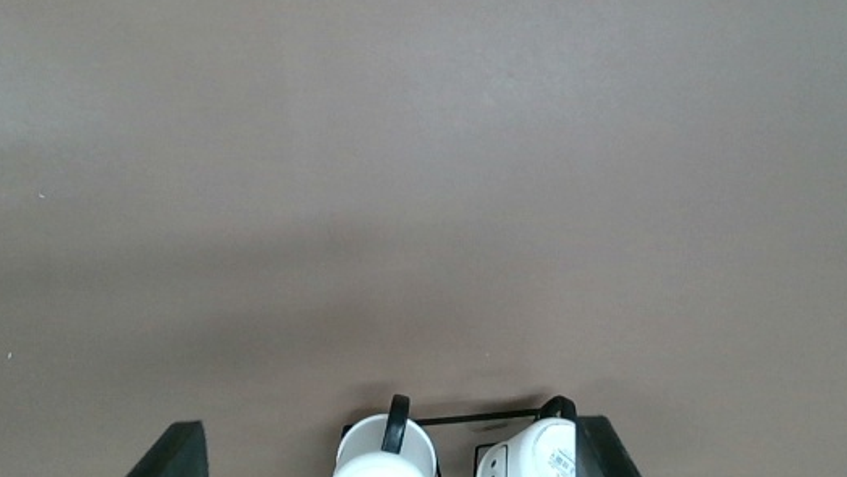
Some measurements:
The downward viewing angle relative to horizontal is 80°.
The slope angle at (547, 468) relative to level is 43°.
